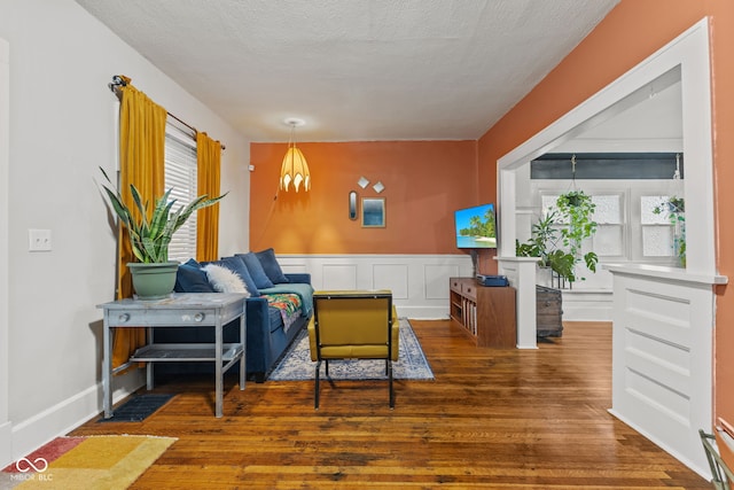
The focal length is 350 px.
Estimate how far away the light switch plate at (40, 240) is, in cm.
197.1
